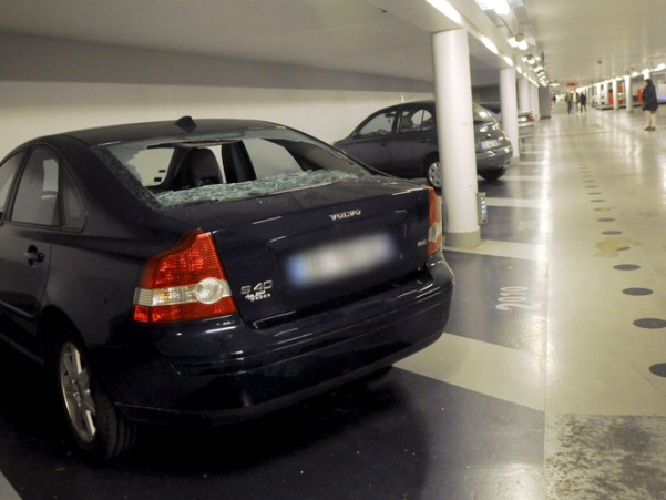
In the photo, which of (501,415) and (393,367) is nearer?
(501,415)

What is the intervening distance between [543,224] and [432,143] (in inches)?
147

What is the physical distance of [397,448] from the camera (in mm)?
3280

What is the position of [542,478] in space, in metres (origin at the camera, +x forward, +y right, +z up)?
(2.90, 0.87, -0.95)

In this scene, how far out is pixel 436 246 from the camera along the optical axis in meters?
3.67

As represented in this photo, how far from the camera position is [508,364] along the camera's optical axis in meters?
4.19

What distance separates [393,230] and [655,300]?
2.78m

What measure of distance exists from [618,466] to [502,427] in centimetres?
59

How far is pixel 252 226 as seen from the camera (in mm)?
2900

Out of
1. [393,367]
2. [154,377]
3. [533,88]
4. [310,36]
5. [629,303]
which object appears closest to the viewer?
[154,377]

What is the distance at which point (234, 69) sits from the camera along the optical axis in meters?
12.1

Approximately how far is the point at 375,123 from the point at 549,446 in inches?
412

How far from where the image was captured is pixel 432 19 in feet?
23.3

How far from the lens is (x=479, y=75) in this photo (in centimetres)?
2627

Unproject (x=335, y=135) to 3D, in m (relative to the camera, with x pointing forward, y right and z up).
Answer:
(16.96, 0.06, 2.76)

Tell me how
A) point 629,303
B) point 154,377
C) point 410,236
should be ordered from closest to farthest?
point 154,377 < point 410,236 < point 629,303

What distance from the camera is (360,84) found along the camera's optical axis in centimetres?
1878

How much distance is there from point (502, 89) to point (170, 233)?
15479 millimetres

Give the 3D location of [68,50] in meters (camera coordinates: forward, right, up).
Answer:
(8.61, -3.21, 2.42)

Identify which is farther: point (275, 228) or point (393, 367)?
point (393, 367)

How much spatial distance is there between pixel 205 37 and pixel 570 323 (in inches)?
261

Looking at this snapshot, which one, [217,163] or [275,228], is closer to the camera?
[275,228]

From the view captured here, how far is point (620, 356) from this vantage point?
4.12 metres
